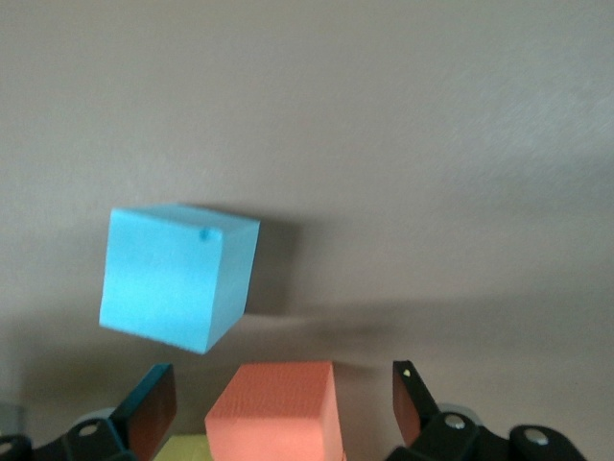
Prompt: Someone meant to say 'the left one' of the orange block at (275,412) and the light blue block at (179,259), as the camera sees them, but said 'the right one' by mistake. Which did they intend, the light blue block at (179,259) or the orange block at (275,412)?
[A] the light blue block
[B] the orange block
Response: [A]

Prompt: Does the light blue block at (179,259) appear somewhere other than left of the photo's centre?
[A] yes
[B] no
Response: [B]

